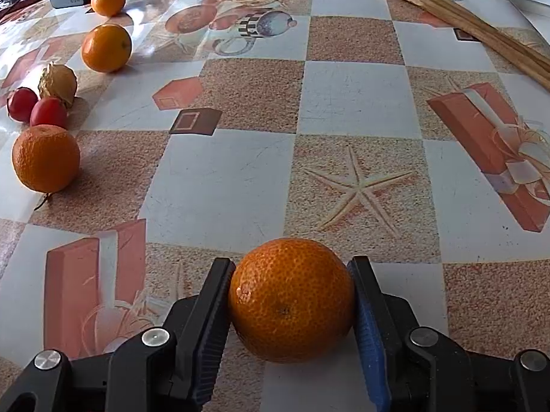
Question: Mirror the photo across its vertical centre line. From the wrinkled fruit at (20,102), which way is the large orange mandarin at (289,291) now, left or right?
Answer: Left

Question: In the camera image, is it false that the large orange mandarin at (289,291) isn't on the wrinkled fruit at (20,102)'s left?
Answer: No

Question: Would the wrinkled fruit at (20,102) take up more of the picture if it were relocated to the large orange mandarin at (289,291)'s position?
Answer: Yes

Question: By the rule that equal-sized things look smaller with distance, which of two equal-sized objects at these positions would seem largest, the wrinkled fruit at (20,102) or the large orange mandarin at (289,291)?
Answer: The large orange mandarin

